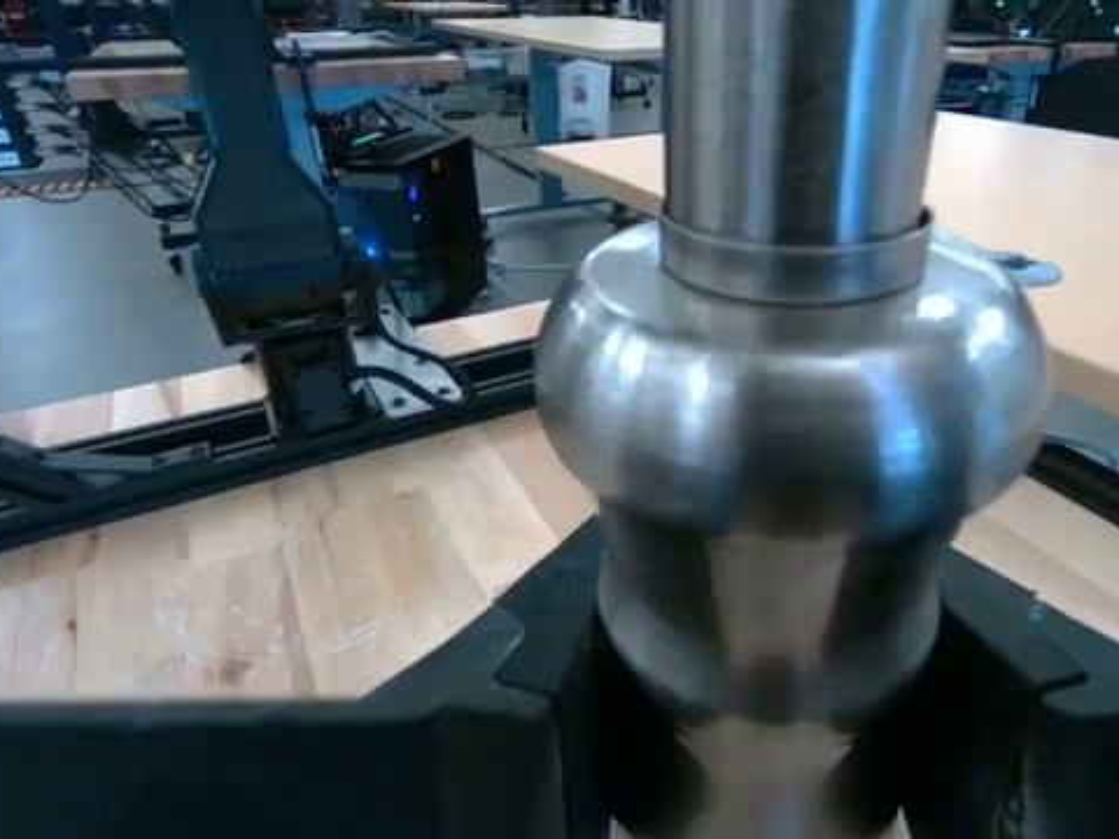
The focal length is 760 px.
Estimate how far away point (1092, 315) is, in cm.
49.8
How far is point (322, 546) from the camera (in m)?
0.410
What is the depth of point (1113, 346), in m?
0.453
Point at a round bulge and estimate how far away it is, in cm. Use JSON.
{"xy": [791, 399], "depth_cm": 5.6}
